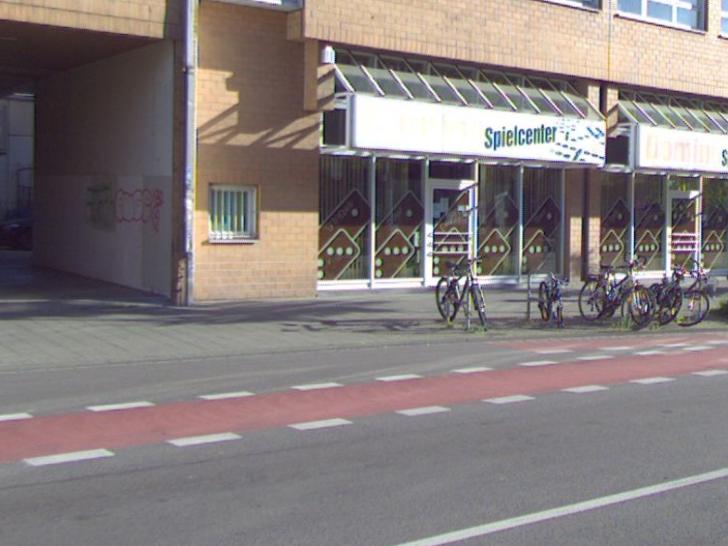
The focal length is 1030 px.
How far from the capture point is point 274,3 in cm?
1927

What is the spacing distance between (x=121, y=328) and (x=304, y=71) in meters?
7.00

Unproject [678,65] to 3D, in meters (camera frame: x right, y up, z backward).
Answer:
(7.80, 4.94, -24.49)

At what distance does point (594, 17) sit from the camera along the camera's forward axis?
75.0 feet

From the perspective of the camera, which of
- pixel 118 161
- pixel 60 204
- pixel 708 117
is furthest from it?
pixel 708 117

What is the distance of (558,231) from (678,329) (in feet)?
26.8

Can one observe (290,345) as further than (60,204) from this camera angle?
No

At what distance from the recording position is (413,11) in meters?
20.2

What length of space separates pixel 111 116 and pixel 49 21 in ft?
13.0

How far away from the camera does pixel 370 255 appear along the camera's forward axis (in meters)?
21.1

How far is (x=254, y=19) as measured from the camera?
19199mm

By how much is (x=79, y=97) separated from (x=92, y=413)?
1438 centimetres

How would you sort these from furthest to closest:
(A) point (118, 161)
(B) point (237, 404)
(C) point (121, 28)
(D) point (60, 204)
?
(D) point (60, 204)
(A) point (118, 161)
(C) point (121, 28)
(B) point (237, 404)

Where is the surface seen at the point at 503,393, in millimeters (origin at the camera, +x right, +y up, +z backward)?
(1316, -1081, -9574)

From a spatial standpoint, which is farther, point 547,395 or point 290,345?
point 290,345

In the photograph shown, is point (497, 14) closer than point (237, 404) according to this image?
No

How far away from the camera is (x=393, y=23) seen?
2000cm

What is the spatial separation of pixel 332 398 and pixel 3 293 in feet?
33.5

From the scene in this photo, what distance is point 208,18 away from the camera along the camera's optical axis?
1873cm

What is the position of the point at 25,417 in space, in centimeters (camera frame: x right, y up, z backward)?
(-267, -111, -877)

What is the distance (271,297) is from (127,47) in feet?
17.1

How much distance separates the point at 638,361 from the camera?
11.8m

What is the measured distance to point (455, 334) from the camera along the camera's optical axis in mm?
14969
